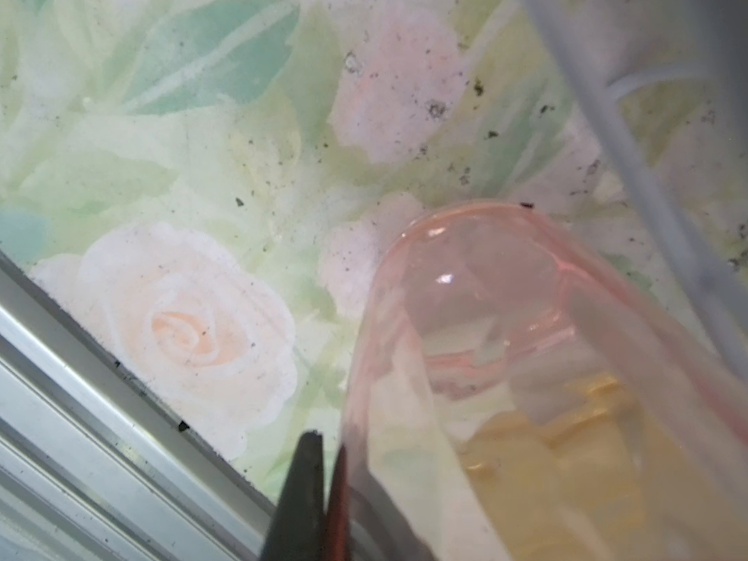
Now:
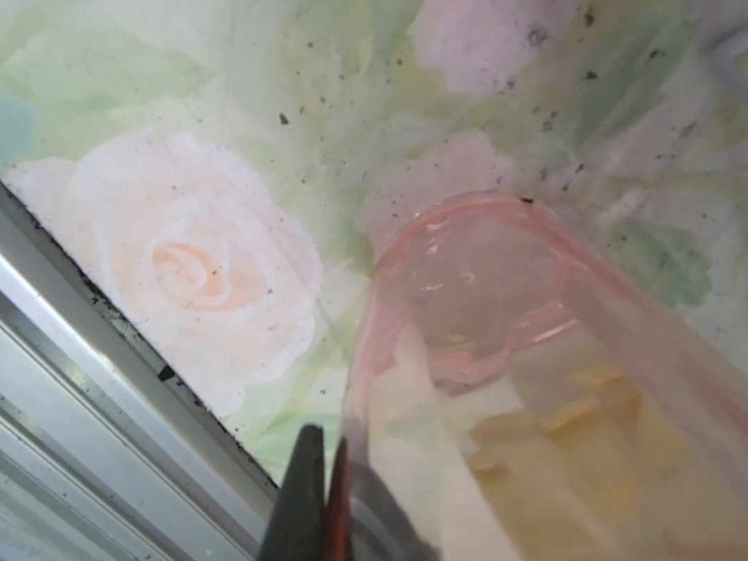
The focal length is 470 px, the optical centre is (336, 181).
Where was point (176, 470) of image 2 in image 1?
[199, 512]
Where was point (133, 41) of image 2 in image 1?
[112, 158]
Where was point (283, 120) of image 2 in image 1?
[239, 203]
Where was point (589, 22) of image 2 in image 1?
[479, 92]
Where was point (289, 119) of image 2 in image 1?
[243, 201]
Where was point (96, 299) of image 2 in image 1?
[117, 364]
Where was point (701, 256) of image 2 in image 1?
[640, 276]
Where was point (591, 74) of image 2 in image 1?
[492, 133]
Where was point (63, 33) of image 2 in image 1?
[60, 159]
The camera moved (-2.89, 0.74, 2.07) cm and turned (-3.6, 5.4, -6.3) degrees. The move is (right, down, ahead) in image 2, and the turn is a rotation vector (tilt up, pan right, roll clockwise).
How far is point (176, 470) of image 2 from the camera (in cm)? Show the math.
In image 1: (199, 512)
Lens distortion: small, but non-square pixels can throw off triangulation
Estimated depth ≈ 17.6 cm
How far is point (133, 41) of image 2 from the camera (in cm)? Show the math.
In image 1: (112, 158)
Lens distortion: small, but non-square pixels can throw off triangulation
Estimated depth ≈ 10.7 cm
